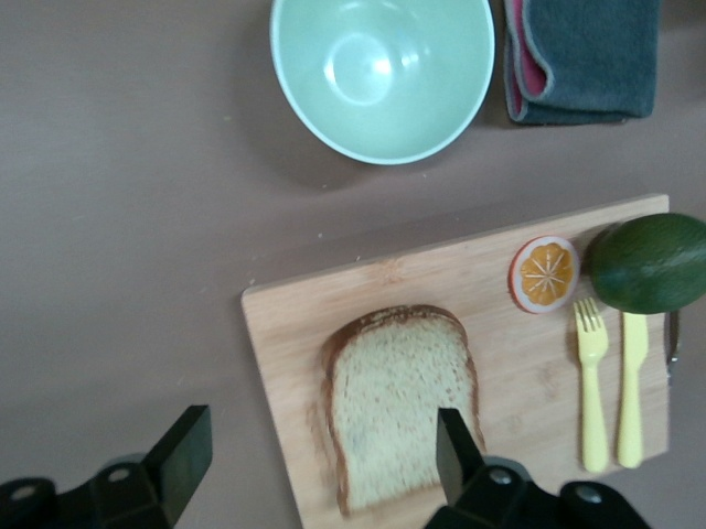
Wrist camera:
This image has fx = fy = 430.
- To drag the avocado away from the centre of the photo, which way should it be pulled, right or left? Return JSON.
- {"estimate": "right"}
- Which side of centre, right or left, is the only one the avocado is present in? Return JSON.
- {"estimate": "right"}
